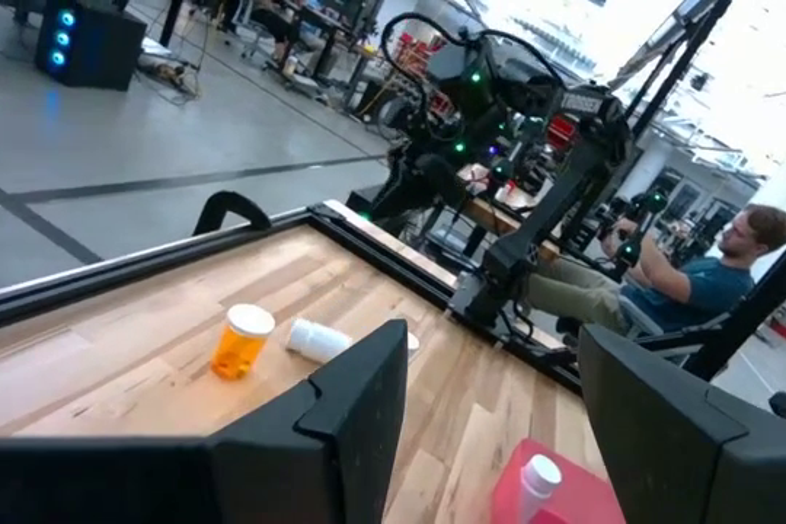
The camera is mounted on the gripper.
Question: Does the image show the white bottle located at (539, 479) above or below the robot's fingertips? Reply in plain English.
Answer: In the image, the white bottle located at (539, 479) is below the robot's fingertips.

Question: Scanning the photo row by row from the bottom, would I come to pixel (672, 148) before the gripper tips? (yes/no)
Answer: No.

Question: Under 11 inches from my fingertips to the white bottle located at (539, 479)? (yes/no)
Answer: No.

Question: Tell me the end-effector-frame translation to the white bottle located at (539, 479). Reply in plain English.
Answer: Using the gripper's own axes, the move from the fingertips to the white bottle located at (539, 479) is 2.9 inches to the right, 12.4 inches down and 11.1 inches forward.

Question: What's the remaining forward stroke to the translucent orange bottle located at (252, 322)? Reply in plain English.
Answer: That'd be 12.4 inches.

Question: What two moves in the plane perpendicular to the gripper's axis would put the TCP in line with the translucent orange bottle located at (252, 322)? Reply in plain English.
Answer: Shift 8.3 inches to the left and 6.0 inches down.

